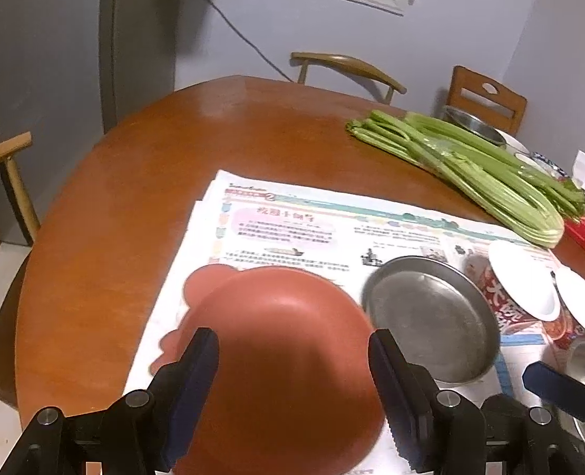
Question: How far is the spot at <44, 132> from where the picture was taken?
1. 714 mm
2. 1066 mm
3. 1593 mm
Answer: 1

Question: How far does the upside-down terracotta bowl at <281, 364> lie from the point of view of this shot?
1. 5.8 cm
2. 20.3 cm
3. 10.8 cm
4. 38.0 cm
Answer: 2

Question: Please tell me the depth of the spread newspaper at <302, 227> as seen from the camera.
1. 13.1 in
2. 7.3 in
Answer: 1

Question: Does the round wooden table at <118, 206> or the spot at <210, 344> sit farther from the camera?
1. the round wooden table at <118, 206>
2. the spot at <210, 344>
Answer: 1

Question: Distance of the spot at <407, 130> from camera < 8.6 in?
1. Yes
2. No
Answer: 2

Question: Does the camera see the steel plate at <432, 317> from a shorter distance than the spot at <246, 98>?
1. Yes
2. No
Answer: 1

